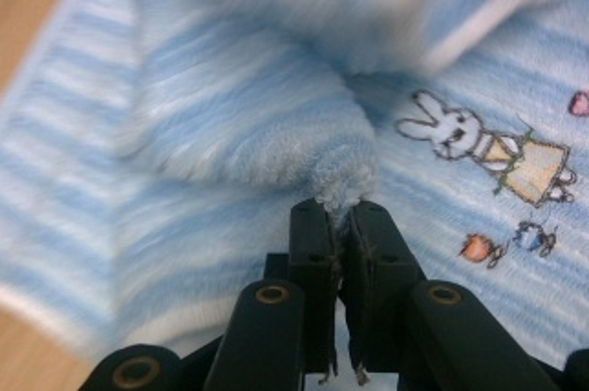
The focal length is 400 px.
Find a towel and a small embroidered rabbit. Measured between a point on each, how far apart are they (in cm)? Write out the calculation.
Towel: at (180, 119), depth ~ 15.7 cm
Small embroidered rabbit: at (522, 161), depth ~ 14.1 cm
Difference across the image ~ 12.8 cm
Depth difference = 15.7 - 14.1 = 1.6 cm
Total distance = sqrt(difference across the image**2 + depth difference**2) = sqrt(12.8**2 + 1.6**2) = 12.9 cm
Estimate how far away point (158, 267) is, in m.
0.153
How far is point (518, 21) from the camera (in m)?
0.152
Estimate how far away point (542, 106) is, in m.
0.144
